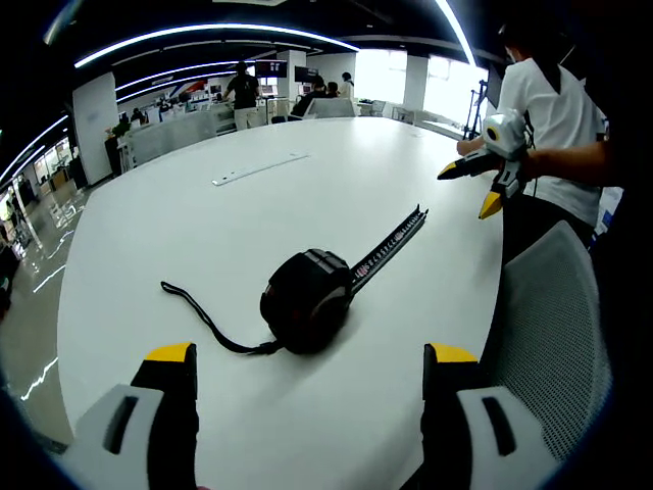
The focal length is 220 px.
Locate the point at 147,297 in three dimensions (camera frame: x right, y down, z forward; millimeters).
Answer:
(-229, 65, 211)

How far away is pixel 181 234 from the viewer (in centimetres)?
30.9

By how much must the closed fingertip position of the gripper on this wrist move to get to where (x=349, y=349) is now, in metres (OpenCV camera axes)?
(0.024, 0.041, 0.079)

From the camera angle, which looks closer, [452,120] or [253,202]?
[253,202]

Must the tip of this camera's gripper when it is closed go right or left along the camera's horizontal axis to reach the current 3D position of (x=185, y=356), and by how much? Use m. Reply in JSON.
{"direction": "left", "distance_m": 0.064}

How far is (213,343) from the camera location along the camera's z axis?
0.606 feet

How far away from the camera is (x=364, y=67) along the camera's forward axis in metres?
4.47

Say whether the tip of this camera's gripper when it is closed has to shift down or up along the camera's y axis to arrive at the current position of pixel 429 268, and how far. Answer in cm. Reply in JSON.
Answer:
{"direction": "up", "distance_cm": 2.9}

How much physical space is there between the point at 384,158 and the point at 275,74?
3.67 m

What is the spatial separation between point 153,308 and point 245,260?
0.14 meters

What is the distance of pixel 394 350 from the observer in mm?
193

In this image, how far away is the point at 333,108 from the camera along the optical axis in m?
1.44

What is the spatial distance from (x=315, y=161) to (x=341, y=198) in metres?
0.23

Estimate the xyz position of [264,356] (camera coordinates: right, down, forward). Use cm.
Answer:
(-5.4, 10.4, 18.3)

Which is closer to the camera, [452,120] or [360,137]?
[360,137]

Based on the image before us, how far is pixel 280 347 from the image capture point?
19.1cm

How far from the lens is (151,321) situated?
189 millimetres

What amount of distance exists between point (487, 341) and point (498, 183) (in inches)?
9.40

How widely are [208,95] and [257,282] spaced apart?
6534 mm

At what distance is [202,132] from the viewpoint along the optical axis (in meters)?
0.85

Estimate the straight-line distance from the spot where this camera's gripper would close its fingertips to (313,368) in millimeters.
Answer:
83

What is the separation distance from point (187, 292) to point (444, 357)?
0.27 metres

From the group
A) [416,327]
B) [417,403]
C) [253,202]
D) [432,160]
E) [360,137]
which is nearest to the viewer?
[417,403]

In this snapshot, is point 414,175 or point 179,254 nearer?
point 179,254

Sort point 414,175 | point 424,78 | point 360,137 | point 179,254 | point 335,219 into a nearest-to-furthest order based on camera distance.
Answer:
point 179,254 → point 335,219 → point 414,175 → point 360,137 → point 424,78

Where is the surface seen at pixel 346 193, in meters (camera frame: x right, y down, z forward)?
(0.051, -0.111, 0.430)

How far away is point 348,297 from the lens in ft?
0.67
